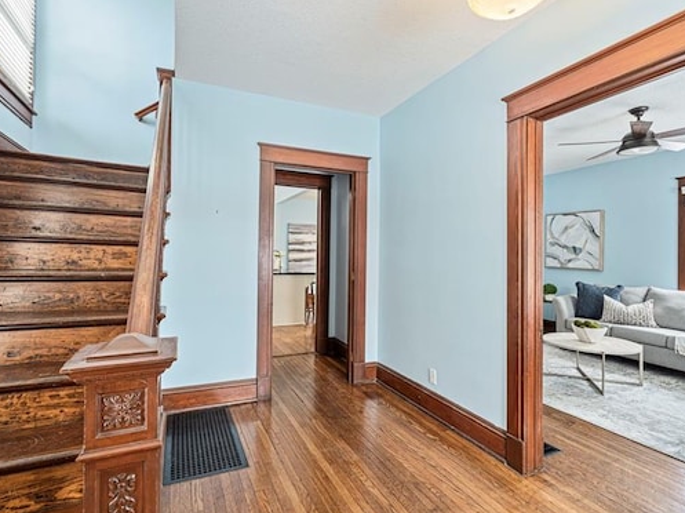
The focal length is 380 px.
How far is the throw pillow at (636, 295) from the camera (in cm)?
485.9
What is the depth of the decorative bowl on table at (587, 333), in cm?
368.1
